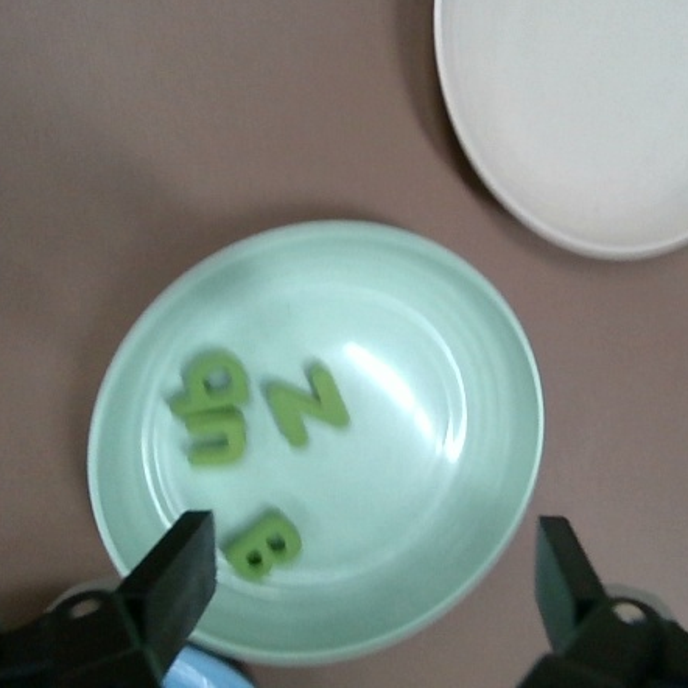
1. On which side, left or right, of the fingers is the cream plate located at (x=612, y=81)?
Right.
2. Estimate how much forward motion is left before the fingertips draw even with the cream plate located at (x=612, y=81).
5.8 in.
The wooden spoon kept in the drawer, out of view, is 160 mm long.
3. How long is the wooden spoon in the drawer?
160 mm
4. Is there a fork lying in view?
No, there's no fork.
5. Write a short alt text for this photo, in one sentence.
Green letter shapes rest on a pale green plate between two dark gripper fingers.
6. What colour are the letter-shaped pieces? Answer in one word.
Green
